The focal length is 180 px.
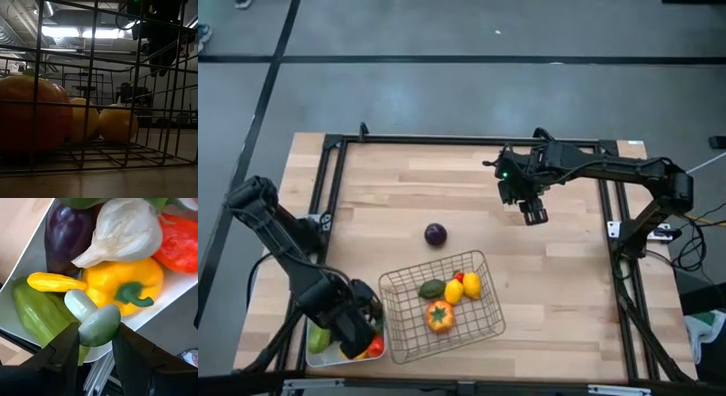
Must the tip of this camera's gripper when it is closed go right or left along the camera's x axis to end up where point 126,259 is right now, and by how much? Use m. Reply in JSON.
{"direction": "right", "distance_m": 0.025}

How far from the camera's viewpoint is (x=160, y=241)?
0.421ft

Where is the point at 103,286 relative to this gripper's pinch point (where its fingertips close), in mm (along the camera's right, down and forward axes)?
(9, -30, 52)

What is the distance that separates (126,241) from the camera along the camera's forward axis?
119 mm

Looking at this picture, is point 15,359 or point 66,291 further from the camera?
point 15,359

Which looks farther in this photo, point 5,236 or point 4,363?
point 4,363

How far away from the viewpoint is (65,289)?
0.17 meters

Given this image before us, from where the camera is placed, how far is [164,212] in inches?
5.95

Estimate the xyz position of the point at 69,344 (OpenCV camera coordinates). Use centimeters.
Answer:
(-1.3, 2.0, 7.4)

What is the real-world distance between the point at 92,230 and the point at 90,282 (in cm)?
4.7

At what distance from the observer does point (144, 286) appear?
0.565 feet

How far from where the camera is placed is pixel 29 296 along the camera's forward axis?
0.578ft

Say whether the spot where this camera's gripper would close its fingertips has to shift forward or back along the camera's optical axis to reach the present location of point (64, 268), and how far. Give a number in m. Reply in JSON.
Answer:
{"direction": "forward", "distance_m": 0.054}

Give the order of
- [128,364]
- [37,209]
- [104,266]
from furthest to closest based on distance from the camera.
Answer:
[37,209] → [104,266] → [128,364]

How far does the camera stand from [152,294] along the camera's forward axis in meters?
0.18

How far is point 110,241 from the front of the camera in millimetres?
122

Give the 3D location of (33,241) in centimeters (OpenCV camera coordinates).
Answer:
(-6.0, -5.1, 15.8)

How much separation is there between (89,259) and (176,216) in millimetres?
75

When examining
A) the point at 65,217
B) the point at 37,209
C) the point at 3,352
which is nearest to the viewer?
the point at 65,217

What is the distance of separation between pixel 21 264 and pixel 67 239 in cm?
6.3

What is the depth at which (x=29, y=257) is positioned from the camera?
17.2cm

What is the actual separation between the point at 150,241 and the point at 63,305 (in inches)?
4.21

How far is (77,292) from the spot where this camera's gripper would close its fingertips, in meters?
0.03

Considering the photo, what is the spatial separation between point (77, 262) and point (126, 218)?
52 millimetres

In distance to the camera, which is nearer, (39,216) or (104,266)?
(104,266)

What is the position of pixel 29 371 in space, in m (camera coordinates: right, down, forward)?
(-0.013, 0.014, 0.032)
